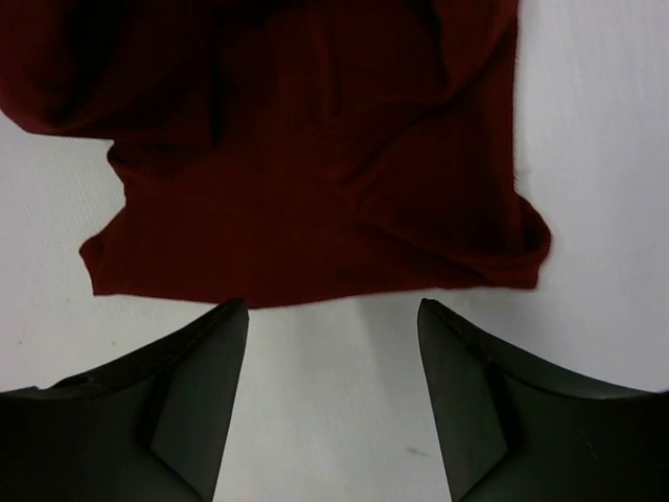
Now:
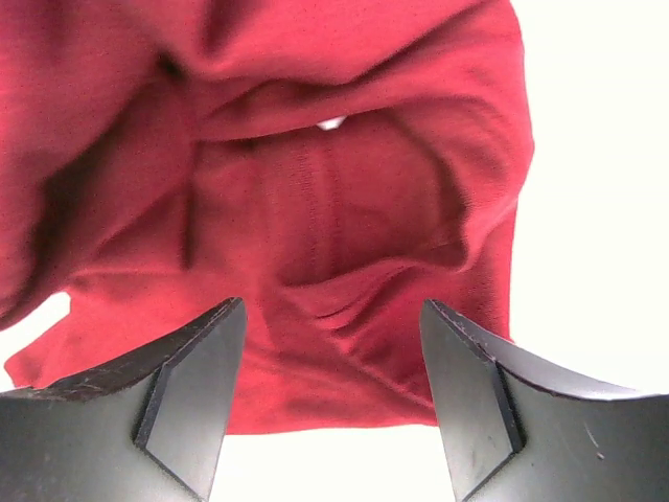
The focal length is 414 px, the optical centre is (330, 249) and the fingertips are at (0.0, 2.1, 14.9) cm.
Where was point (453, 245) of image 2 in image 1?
[438, 69]
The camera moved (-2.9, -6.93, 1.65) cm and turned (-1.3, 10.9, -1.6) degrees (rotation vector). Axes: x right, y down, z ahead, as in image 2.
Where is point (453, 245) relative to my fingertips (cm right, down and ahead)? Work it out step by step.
In image 1: (438, 69)
Lens distortion: small
Corrected for the turn = (438, 69) rotated by (1.3, -10.9, 1.6) degrees = (363, 66)
Shift in y = 66 - 245 = -179 px
Pixels from centre = 66 - 249 = -183 px
Depth = (focal length * move down - pixels from centre * move ahead) / shift = (414 * (-6.93) - (-183) * 1.65) / (-179) = (-2869.02 - (-301.95)) / (-179) = -2567.07 / (-179) = 14.3 cm
Right of the camera = (x - centre x) * depth / focal length = (453 - 330) * 14.3 / 414 = 4.2 cm
Down from the camera = (y - centre y) * depth / focal length = (245 - 249) * 14.3 / 414 = -0.1 cm
Offset = (right, down, depth) - fingertips = (4.2, -0.1, 14.3) - (0.0, 2.1, 14.9) = (4.2, -2.2, -0.6) cm
Between the fingers? maybe
